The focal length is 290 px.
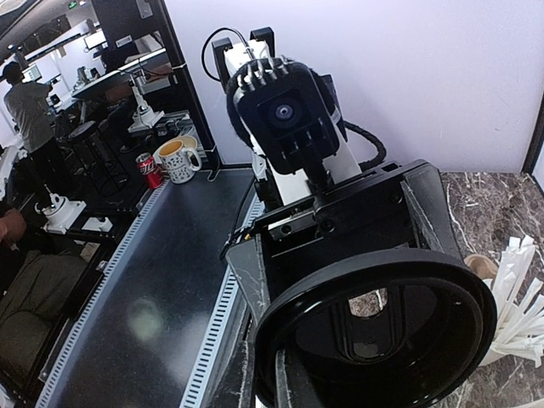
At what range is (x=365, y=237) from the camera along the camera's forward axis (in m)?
0.163

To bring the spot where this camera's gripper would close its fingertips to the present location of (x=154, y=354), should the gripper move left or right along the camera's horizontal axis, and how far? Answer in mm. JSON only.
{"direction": "left", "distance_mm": 224}

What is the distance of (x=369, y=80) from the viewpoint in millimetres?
648

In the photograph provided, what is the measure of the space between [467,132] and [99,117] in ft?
12.471

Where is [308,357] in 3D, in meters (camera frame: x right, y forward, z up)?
(0.017, 0.100, -0.059)

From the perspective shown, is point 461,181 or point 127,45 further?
point 127,45

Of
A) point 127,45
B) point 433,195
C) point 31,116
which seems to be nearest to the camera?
point 433,195

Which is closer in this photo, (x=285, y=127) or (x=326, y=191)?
(x=285, y=127)

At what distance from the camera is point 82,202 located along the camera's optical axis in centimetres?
94.2

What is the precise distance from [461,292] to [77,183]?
3564 millimetres

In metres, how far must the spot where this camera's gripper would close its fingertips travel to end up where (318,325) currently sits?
0.021

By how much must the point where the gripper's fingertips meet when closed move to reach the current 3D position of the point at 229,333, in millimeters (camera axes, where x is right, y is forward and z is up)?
(-66, 428, -197)

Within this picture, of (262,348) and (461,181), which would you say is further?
(461,181)

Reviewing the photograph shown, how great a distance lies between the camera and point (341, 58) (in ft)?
2.060

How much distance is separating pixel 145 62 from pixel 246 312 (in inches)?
31.08

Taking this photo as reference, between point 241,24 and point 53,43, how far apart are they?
373.4cm

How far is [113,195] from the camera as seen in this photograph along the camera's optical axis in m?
2.480

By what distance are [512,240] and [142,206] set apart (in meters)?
0.934

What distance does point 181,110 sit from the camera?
1.385 m

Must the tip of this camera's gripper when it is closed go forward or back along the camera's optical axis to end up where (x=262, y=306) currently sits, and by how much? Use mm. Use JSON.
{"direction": "forward", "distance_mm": 27}

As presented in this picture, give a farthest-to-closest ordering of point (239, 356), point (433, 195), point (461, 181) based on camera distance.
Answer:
point (461, 181)
point (433, 195)
point (239, 356)

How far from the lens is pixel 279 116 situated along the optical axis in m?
0.128

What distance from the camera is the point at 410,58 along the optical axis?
1.895 feet

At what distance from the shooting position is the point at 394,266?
0.227 ft

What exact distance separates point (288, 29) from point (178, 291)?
66.4 centimetres

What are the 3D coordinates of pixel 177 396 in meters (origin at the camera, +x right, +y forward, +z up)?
(-0.160, 0.438, -0.352)

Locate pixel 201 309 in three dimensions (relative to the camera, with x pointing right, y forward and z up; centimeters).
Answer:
(-13.2, 57.2, -22.0)
